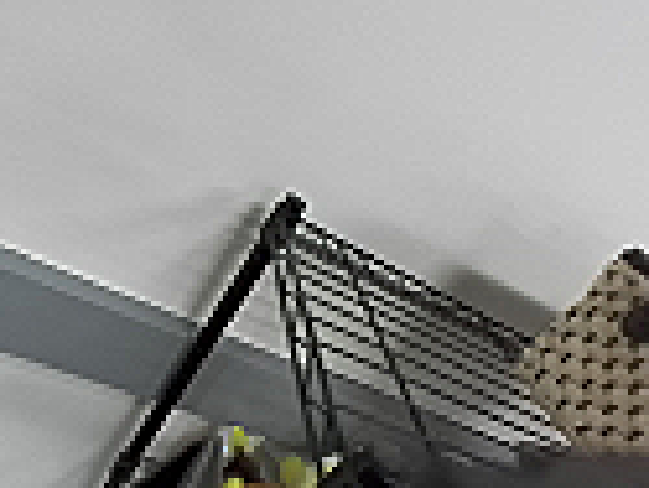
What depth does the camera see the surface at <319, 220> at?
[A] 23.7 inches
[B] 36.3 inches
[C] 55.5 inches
A
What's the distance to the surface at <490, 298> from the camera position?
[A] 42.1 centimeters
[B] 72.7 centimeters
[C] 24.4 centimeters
B
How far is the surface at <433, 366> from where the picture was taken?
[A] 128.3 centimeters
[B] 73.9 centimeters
B
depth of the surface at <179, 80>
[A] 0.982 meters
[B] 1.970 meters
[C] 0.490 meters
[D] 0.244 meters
C
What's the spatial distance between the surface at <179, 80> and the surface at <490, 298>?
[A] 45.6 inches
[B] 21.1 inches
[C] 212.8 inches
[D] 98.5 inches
B
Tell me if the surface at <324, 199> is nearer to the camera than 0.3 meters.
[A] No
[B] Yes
A
